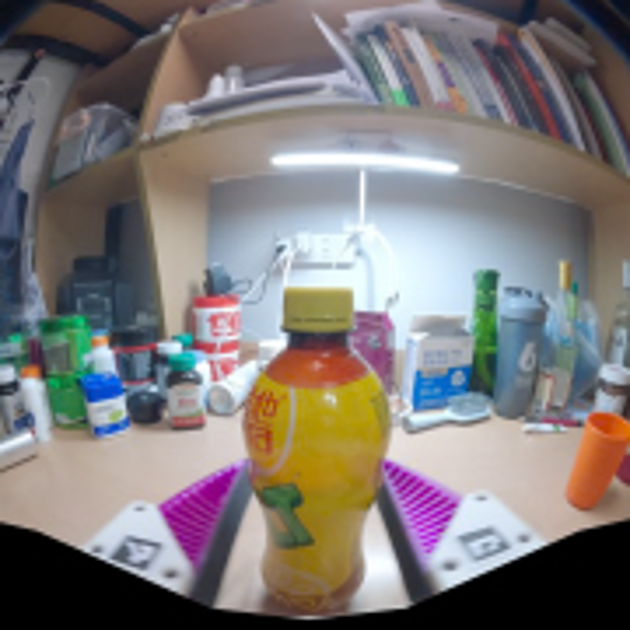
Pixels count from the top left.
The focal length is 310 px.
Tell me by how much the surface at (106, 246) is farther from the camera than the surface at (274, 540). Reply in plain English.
By about 59.4 cm.
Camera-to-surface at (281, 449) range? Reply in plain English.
The surface at (281, 449) sits about 10.7 cm away.
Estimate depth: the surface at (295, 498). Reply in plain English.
The camera is 10.8 cm from the surface at (295, 498).
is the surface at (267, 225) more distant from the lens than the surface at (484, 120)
yep
